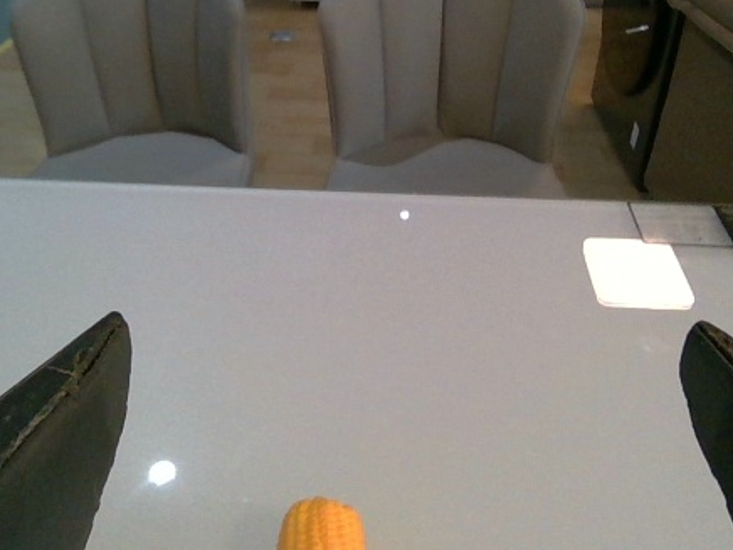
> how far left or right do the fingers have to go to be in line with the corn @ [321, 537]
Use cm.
2.4cm to the left
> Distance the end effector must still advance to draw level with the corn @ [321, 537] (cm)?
14.2cm
